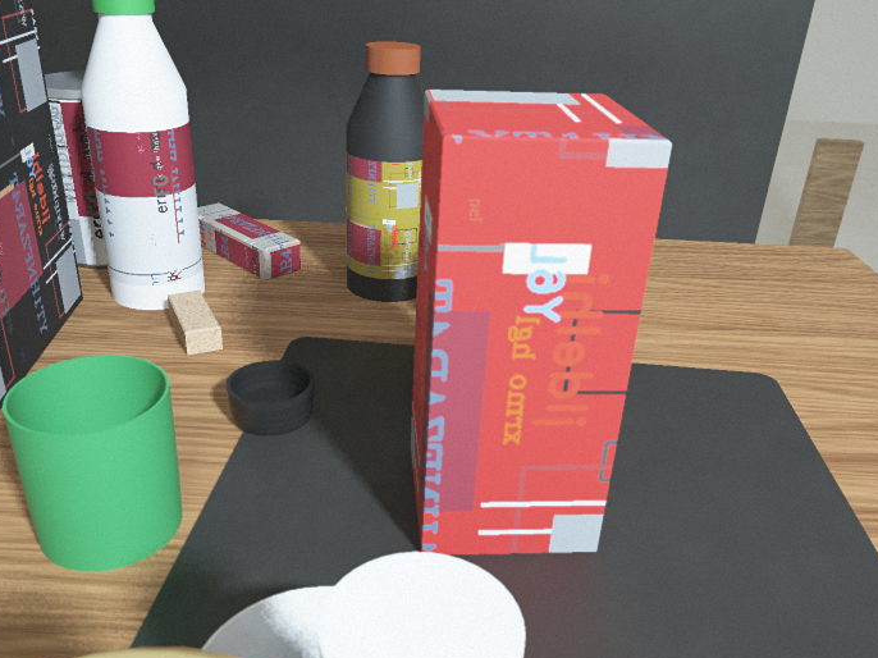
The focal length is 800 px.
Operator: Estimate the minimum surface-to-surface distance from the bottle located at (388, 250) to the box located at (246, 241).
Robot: 3 cm
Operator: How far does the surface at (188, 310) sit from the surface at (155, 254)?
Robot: 4 cm
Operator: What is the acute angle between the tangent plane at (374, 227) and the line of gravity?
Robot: 0 deg
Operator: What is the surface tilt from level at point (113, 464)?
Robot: 89 deg
